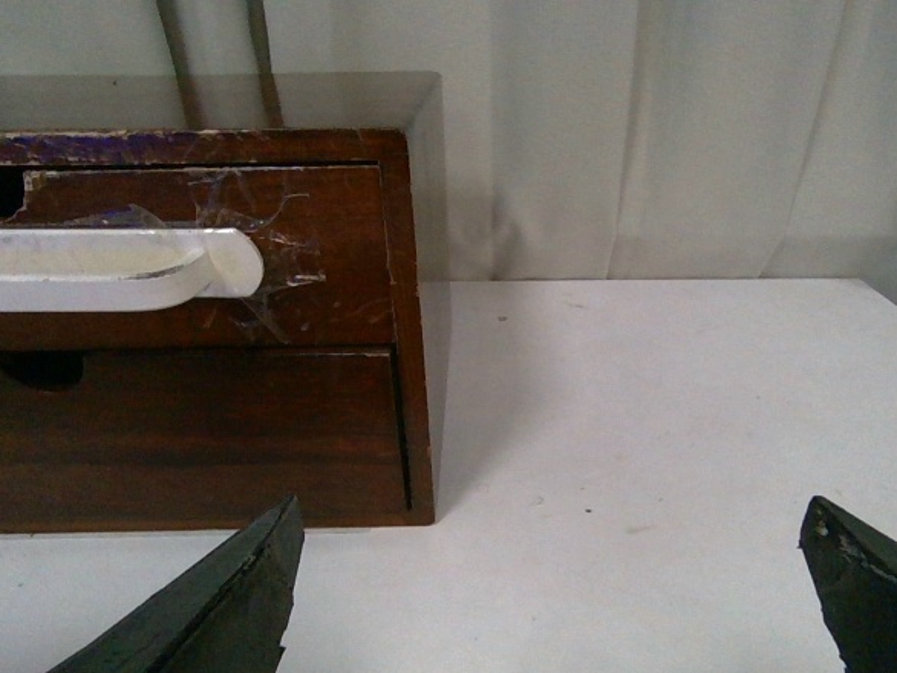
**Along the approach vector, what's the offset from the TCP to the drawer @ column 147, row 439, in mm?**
170

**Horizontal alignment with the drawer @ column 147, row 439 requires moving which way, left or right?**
left

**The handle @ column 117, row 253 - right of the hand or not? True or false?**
false

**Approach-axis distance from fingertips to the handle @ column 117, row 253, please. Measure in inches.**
6.5

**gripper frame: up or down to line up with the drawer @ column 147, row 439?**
down

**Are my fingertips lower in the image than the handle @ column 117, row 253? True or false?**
true

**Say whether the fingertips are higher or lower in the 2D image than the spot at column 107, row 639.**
higher

